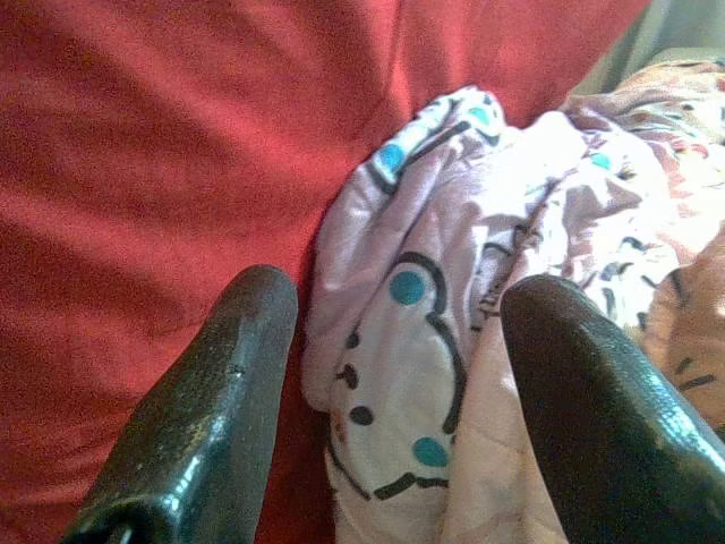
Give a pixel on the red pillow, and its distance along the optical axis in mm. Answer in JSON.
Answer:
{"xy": [147, 147], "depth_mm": 173}

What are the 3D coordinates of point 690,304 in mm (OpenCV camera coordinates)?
(188, 18, 258)

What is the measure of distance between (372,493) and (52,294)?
11.49 inches

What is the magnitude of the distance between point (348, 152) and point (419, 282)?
4.38 inches

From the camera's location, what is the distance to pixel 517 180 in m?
0.382

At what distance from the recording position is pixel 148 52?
0.150 m

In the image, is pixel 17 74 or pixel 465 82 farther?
pixel 465 82

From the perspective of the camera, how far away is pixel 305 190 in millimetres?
291

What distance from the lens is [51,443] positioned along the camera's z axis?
0.236 meters

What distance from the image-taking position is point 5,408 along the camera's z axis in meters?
0.206

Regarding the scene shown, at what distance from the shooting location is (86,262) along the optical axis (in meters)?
0.184

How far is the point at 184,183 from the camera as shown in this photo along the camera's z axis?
198 mm

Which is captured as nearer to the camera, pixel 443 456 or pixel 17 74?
pixel 17 74

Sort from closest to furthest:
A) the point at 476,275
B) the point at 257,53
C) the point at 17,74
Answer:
the point at 17,74
the point at 257,53
the point at 476,275

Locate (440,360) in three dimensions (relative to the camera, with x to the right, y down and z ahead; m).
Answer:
(0.057, 0.066, 0.341)

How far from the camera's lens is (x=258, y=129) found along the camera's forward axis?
0.215 m

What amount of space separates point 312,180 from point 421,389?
175mm

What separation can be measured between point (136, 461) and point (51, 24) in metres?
0.133
